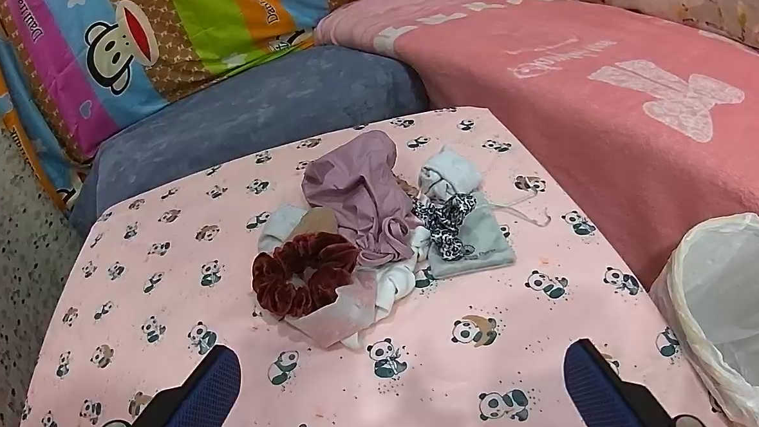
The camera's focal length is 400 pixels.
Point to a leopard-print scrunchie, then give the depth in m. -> column 446, row 222, 0.351 m
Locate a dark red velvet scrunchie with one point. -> column 301, row 274
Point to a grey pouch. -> column 478, row 248
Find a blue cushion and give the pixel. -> column 266, row 113
